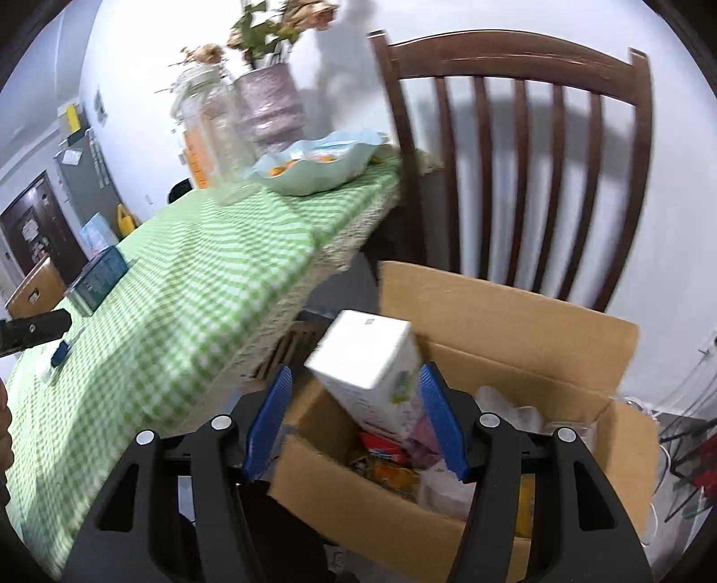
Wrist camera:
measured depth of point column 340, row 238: 29.8 cm
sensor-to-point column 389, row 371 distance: 22.1 cm
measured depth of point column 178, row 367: 17.9 cm
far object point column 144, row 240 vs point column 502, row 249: Point column 144, row 240
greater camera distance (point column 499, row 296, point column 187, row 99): Point column 187, row 99
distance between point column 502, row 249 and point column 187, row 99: 59.2 cm
